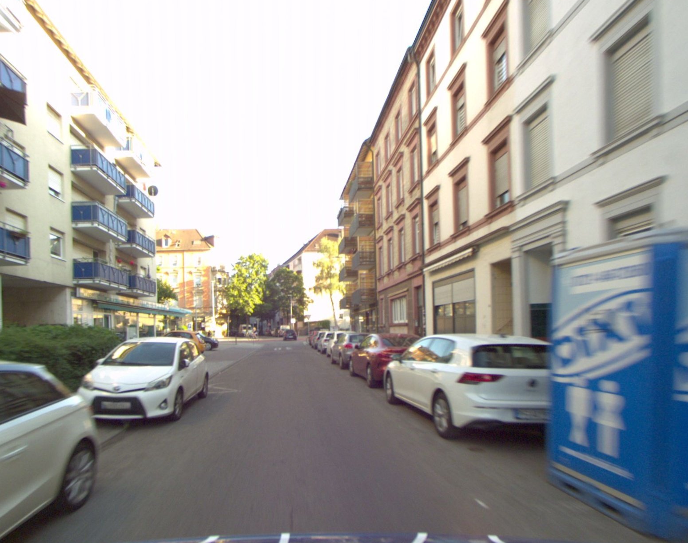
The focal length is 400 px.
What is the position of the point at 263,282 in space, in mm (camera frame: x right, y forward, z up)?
(-15151, 72924, -2021)

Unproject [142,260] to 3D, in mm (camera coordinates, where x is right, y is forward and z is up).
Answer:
(-14524, 27557, 848)

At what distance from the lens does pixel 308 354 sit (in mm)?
24683

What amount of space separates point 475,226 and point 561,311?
36.7ft

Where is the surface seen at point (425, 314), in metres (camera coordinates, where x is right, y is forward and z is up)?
(3.63, 19.50, -2.10)

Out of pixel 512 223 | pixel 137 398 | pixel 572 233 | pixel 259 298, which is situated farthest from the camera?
pixel 259 298

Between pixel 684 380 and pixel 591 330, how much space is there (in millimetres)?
734

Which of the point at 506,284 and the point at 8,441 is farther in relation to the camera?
the point at 506,284

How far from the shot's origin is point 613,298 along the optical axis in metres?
3.54

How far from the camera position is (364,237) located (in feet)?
101

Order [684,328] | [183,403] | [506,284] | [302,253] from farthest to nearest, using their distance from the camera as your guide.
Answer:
[302,253], [506,284], [183,403], [684,328]

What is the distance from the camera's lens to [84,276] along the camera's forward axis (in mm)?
17995

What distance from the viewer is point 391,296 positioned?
85.0ft

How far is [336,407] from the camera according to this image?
8.16 meters

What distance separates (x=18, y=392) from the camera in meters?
2.73

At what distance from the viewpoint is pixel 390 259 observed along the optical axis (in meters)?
26.8

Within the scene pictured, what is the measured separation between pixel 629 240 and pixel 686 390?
715 centimetres

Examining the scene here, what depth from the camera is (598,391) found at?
3.54 metres

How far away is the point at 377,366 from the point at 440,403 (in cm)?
396

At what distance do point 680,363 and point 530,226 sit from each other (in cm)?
897

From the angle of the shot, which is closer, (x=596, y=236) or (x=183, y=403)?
(x=183, y=403)

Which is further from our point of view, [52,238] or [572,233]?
[52,238]

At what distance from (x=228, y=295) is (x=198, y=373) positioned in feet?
197
